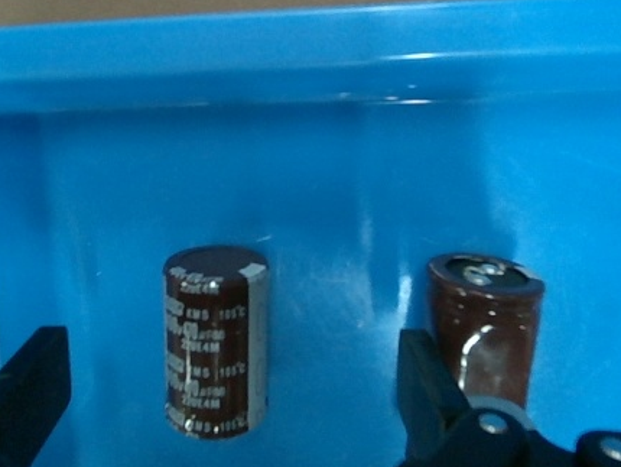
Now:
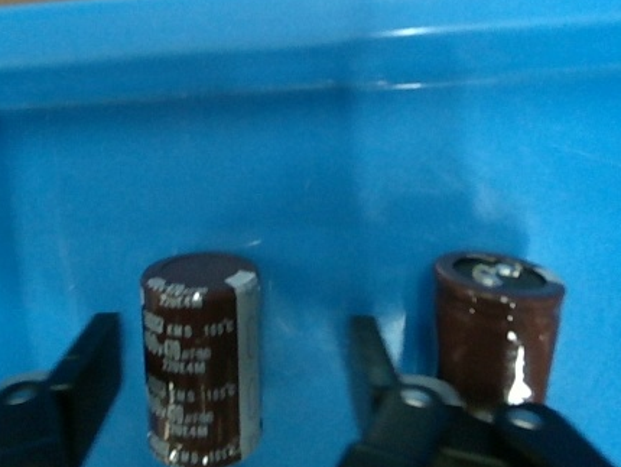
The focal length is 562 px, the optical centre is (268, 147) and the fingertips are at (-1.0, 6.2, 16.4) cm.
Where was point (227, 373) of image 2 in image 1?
[238, 353]
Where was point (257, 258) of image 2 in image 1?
[268, 251]
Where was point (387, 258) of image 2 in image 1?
[388, 255]
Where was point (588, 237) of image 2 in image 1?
[569, 242]
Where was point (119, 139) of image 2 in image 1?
[146, 141]
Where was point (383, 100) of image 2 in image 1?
[387, 114]
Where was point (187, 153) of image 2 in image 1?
[208, 156]
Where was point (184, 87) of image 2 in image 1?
[207, 97]
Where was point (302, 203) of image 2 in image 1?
[312, 203]
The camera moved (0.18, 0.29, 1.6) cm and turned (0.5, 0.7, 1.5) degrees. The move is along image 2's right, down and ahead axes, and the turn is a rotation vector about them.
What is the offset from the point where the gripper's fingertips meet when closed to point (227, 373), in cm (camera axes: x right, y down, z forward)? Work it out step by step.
Match in image 1: (238, 353)
Lens distortion: small
Without the rotation = (238, 353) rotated by (-0.5, -0.7, -1.5) degrees = (236, 360)
Parallax in y = 360 - 373 = -13 px
Pixels from centre = 360 - 147 = 213 px
Depth = (focal length * move down - pixels from centre * move ahead) / parallax = (562 * 0.29 - 213 * 1.6) / (-13) = (162.98 - 340.8) / (-13) = -177.82 / (-13) = 13.7 cm
Right of the camera = (x - centre x) * depth / focal length = (227 - 268) * 13.7 / 562 = -1.0 cm
Down from the camera = (y - centre y) * depth / focal length = (373 - 147) * 13.7 / 562 = 5.5 cm
Offset = (right, down, depth) - fingertips = (-1.0, 5.5, 13.7) - (-1.0, 6.2, 16.4) = (0.0, -0.7, -2.7) cm
Would the fingertips close on that exact spot? maybe
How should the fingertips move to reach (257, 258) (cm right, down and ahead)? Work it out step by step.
Match in image 1: (268, 251)
Lens distortion: small
Without the rotation = (268, 251) rotated by (-0.5, -0.7, -1.5) degrees = (264, 256)
Parallax in x = 264 - 257 = 7 px, too small to triangulate
Depth by eye ≈ 15.5 cm
Right of the camera = (x - centre x) * depth / focal length = (257 - 268) * 15.5 / 562 = -0.3 cm
Down from the camera = (y - centre y) * depth / focal length = (258 - 147) * 15.5 / 562 = 3.1 cm
Offset = (right, down, depth) - fingertips = (-0.3, 3.1, 15.5) - (-1.0, 6.2, 16.4) = (0.7, -3.1, -0.9) cm
Would the fingertips close on that exact spot? no
